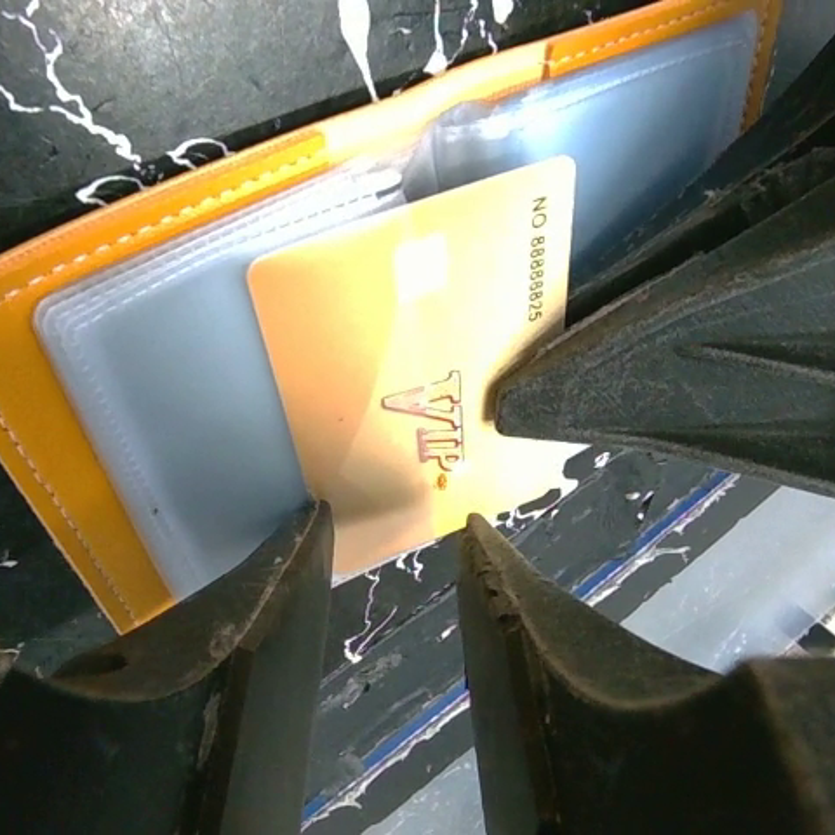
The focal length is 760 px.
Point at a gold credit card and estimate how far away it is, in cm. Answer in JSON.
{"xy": [404, 305], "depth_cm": 12.5}
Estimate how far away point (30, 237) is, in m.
0.095
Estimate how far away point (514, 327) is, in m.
0.139
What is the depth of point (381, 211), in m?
0.115
